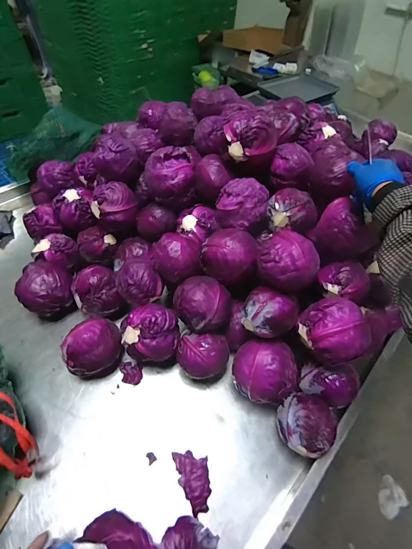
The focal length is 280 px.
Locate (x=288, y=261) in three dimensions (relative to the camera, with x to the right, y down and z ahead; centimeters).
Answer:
(13.8, -2.2, 46.4)

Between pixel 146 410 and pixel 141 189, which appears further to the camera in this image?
pixel 141 189

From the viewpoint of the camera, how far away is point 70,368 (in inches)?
21.27

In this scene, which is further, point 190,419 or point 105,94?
point 105,94

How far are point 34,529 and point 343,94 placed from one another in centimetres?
203.7

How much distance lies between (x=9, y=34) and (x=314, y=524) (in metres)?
3.13

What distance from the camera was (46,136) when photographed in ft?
2.44

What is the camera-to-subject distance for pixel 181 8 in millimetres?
1717

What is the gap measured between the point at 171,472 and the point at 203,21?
2.40 metres

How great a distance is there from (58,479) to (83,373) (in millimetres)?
176

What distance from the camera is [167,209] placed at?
648 millimetres

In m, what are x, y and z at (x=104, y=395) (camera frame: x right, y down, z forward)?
(-0.207, 0.246, 0.567)

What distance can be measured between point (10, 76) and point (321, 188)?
2.30 m

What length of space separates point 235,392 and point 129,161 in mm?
557

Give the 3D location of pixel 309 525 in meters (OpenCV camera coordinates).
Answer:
(0.399, 0.968, 1.074)

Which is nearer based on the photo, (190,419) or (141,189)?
(190,419)

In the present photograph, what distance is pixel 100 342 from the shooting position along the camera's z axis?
1.770 feet

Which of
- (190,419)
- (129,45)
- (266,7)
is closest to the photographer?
(190,419)

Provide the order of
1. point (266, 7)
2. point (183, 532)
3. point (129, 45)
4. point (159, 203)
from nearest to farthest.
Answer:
point (183, 532) < point (159, 203) < point (129, 45) < point (266, 7)

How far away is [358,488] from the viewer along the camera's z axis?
1.10 meters

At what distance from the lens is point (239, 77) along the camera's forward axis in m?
1.61

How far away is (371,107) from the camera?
1.43m

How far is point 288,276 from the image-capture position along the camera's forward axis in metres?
0.47
